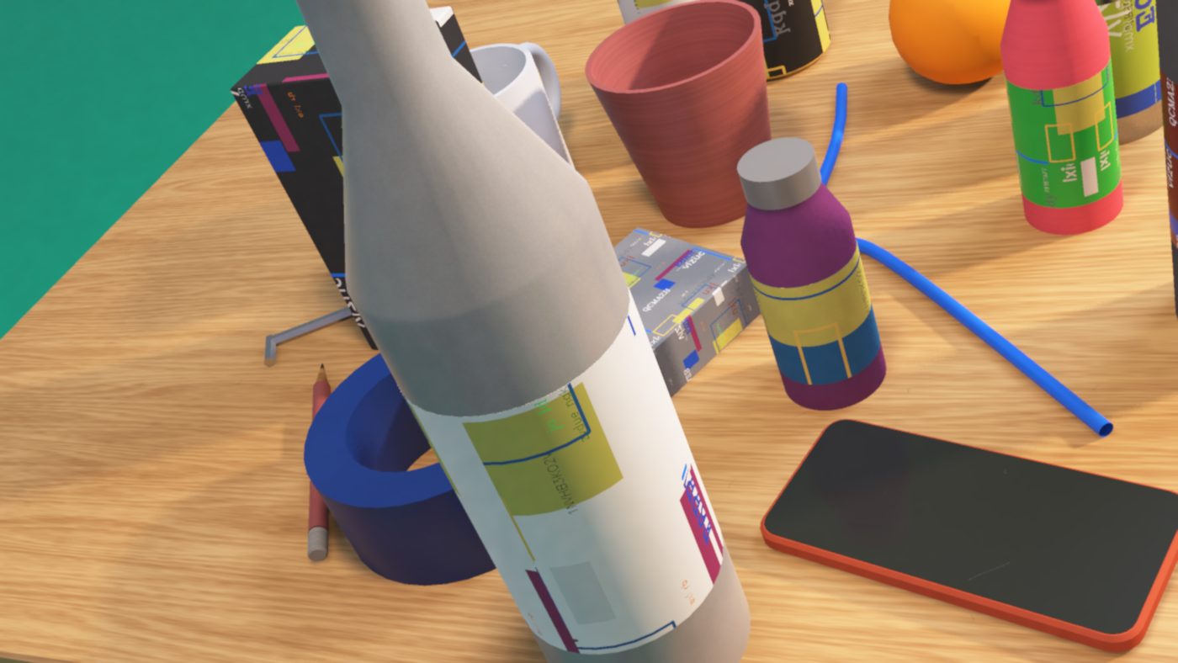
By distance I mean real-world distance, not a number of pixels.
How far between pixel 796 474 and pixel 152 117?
10.603 ft

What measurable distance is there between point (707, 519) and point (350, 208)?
0.16m

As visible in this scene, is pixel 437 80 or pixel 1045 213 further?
pixel 1045 213

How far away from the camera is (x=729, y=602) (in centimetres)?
44.7

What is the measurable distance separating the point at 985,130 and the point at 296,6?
11.069 feet

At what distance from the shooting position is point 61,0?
4.64m

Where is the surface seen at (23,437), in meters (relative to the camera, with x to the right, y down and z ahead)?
(-0.323, 0.060, 0.736)

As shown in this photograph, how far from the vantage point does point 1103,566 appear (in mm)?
430

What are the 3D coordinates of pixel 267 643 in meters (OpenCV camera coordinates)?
(-0.135, 0.131, 0.542)

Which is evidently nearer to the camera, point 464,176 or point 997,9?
point 464,176

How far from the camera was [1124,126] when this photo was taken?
0.61 metres

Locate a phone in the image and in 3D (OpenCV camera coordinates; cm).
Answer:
(983,531), at (14.0, 7.1, 45.8)

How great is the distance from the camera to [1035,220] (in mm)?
589

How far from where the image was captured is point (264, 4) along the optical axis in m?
3.87

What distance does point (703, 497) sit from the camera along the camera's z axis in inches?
17.04

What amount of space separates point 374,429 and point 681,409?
5.44 inches

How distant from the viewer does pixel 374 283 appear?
0.35 metres

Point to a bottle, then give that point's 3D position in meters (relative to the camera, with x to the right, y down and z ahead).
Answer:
(809,278), at (0.085, -0.020, 0.501)
